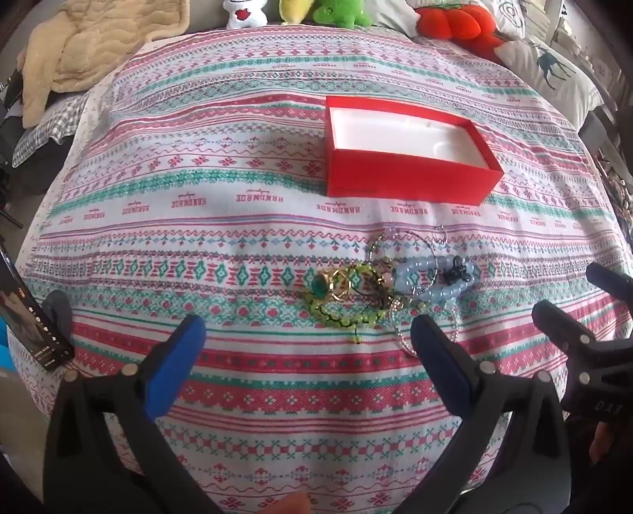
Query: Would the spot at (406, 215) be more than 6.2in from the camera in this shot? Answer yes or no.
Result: Yes.
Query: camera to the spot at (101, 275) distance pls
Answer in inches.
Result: The spot at (101, 275) sits about 7.0in away.
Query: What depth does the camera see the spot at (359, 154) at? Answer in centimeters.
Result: I'd say 17.6cm.
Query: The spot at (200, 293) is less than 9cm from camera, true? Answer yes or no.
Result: No.
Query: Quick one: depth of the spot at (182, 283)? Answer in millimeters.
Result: 177mm.
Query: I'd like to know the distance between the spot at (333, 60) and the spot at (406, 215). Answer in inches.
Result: 13.1in or so.
